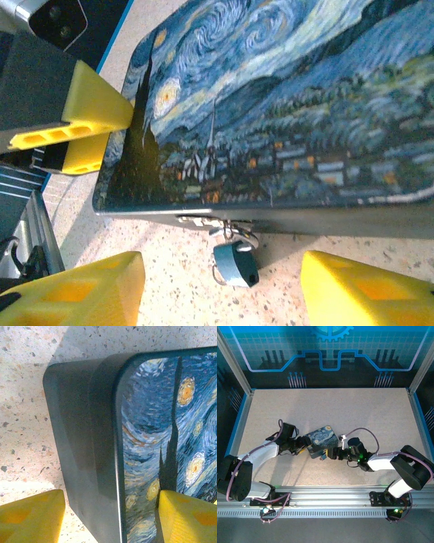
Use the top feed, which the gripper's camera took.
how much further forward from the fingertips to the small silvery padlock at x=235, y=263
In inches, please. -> Estimated 1.2 in.
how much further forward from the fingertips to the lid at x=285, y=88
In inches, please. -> Estimated 0.7 in.
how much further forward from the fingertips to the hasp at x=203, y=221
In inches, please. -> Estimated 0.9 in.
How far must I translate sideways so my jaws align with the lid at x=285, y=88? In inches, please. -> For the lid at x=285, y=88: 0.8 in right.
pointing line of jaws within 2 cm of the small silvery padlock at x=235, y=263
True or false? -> false
